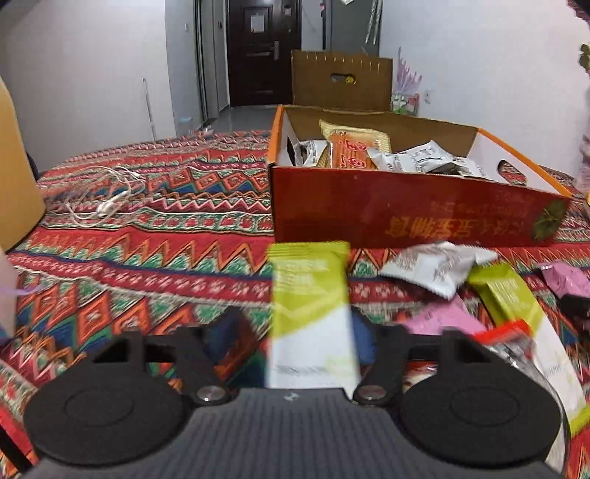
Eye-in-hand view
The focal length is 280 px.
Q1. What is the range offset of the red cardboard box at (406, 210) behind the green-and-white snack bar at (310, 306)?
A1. ~4.8 cm

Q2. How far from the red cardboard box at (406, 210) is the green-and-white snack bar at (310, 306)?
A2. ~10.7 cm

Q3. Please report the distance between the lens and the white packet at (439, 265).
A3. ~16.2 cm

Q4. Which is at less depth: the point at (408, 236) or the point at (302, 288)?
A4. The point at (302, 288)

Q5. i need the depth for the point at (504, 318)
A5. ~13.7 cm

